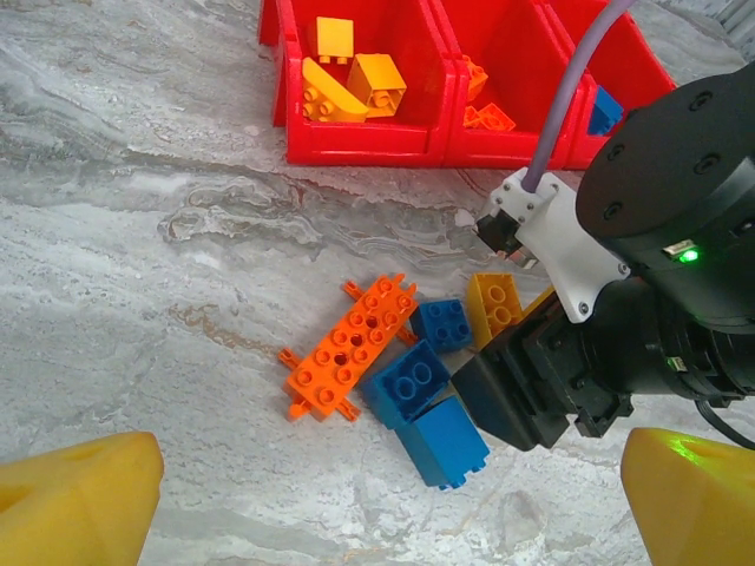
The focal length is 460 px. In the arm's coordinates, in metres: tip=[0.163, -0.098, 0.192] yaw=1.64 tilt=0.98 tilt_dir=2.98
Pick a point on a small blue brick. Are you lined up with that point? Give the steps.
Small blue brick: at (446, 448)
Going straight down, the gripper lands at: (277, 503)
Error right in the image ≈ 0.086 m
Error up in the image ≈ 0.029 m
Image right, in the arm's axes = (cos(yaw), sin(yaw)) = (cos(1.64), sin(1.64)) = (-0.069, 0.998)
Image up, in the arm's axes = (-sin(yaw), cos(yaw)) = (-0.998, -0.069)
Move = error right × image right + error up × image up = 0.086 × (-0.069, 0.998) + 0.029 × (-0.998, -0.069) = (-0.035, 0.084) m
Target = tip + move = (0.163, -0.098) + (-0.035, 0.084) = (0.128, -0.014) m
Distance to move = √((-0.035)² + 0.084²) = 0.091 m
Lined up (within 0.02 m)? 0.091 ≥ 0.02, so no
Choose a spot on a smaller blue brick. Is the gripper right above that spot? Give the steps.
Smaller blue brick: at (439, 321)
Going straight down, the gripper lands at: (277, 503)
Error right in the image ≈ 0.090 m
Error up in the image ≈ 0.110 m
Image right, in the arm's axes = (cos(yaw), sin(yaw)) = (cos(1.64), sin(1.64)) = (-0.069, 0.998)
Image up, in the arm's axes = (-sin(yaw), cos(yaw)) = (-0.998, -0.069)
Move = error right × image right + error up × image up = 0.090 × (-0.069, 0.998) + 0.110 × (-0.998, -0.069) = (-0.116, 0.082) m
Target = tip + move = (0.163, -0.098) + (-0.116, 0.082) = (0.047, -0.016) m
Distance to move = √((-0.116)² + 0.082²) = 0.142 m
Lined up (within 0.02 m)? 0.142 ≥ 0.02, so no
